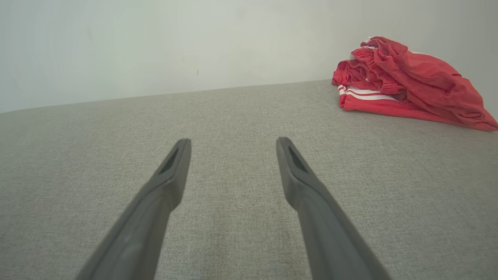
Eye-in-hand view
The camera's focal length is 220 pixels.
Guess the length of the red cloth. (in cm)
22.3cm
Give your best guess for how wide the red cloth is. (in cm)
8.5cm
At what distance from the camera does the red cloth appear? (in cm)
29.4cm
